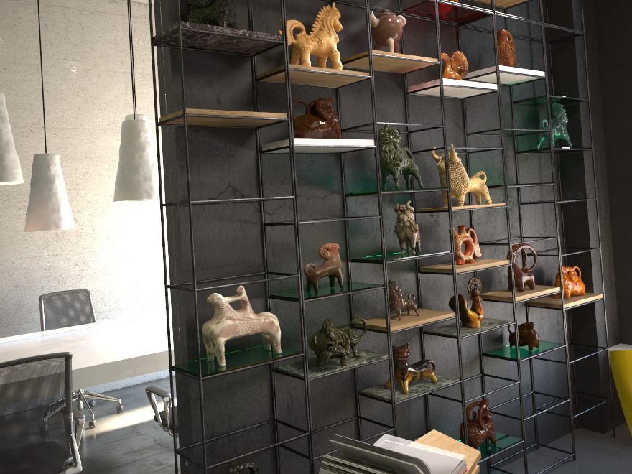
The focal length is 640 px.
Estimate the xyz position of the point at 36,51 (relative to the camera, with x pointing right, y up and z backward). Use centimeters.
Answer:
(-107, 71, -242)

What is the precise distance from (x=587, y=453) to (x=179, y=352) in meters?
2.81

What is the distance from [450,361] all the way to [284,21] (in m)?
2.16

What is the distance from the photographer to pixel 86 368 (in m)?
2.55

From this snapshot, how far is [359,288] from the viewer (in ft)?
9.78

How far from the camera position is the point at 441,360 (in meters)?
3.68

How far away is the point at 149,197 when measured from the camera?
2694mm

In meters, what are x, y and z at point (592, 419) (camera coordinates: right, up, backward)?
(1.92, -1.26, -4.46)

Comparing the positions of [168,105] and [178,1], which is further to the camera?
[168,105]

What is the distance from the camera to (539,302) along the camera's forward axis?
412 centimetres

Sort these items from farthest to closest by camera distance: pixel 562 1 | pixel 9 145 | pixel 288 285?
pixel 562 1
pixel 288 285
pixel 9 145

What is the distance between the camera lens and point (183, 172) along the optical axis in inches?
107

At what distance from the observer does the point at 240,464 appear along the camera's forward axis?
269 centimetres

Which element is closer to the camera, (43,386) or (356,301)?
(43,386)

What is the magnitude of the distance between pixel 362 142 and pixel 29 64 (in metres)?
1.44

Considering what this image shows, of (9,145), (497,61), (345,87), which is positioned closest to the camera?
(9,145)

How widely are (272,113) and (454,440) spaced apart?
164 centimetres

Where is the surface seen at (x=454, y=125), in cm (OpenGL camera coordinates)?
(83, 67, -377)

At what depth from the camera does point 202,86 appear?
277 centimetres

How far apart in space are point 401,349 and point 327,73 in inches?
55.4

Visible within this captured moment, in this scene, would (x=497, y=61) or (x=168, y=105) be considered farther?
(x=497, y=61)

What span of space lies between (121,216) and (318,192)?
98 centimetres

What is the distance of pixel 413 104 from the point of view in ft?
11.7
